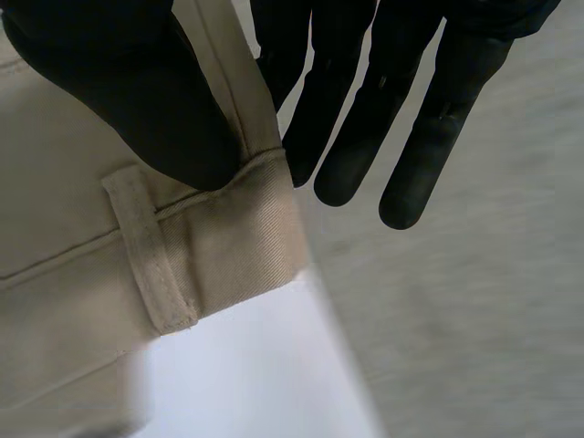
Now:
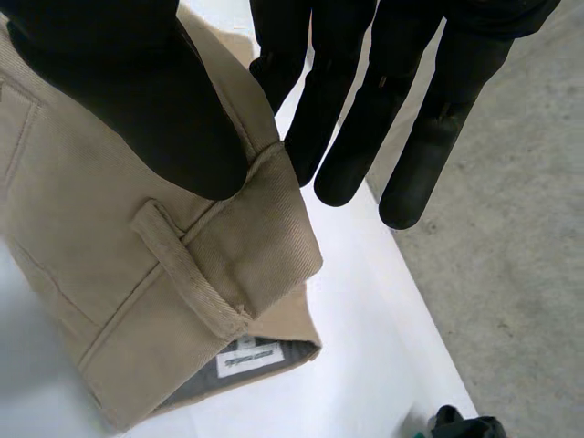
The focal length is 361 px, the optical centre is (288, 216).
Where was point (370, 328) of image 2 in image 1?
[274, 371]
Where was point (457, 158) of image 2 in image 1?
[374, 175]
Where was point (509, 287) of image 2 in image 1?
[419, 309]
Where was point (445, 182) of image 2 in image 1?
[362, 199]
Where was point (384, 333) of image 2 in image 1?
[290, 372]
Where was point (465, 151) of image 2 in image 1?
[383, 168]
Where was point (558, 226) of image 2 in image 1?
[466, 250]
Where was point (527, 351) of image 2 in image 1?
[433, 372]
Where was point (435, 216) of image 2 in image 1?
[351, 234]
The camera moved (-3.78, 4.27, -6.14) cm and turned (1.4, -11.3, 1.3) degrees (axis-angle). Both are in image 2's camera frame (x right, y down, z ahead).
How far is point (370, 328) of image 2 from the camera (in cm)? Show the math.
In image 1: (274, 371)
Lens distortion: small
Without the rotation = (274, 371) rotated by (-1.4, 11.3, -1.3) degrees = (350, 383)
Disparity in y = 383 − 328 = 55 px
Pixels from centre = 383 − 216 = 167 px
Depth = (focal length × move down − pixels from centre × move ahead) / disparity = (361 × 4.27 − 167 × (-6.14)) / 55 = (1541.47 − (-1025.38)) / 55 = 2566.85 / 55 = 46.7 cm
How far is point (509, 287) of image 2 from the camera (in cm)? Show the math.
In image 1: (419, 309)
Lens distortion: small
Without the rotation = (419, 309) rotated by (-1.4, 11.3, -1.3) degrees = (511, 324)
Disparity in y = 324 − 287 = 37 px
Pixels from centre = 324 − 216 = 108 px
Depth = (focal length × move down − pixels from centre × move ahead) / disparity = (361 × 4.27 − 108 × (-6.14)) / 37 = (1541.47 − (-663.12)) / 37 = 2204.59 / 37 = 59.6 cm
